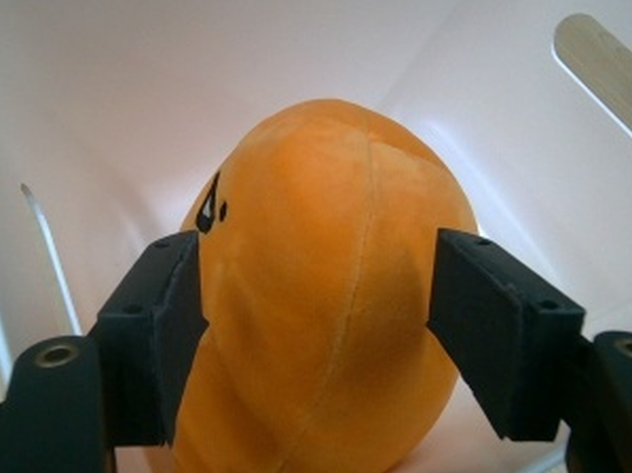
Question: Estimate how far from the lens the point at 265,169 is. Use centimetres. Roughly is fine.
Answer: 10

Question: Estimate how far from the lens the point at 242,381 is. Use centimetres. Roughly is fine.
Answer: 10

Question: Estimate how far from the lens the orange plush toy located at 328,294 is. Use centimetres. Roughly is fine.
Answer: 9

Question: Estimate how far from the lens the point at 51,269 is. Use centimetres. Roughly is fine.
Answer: 15

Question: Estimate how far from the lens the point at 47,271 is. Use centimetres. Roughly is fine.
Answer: 15

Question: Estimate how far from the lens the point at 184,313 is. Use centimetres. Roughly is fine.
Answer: 8

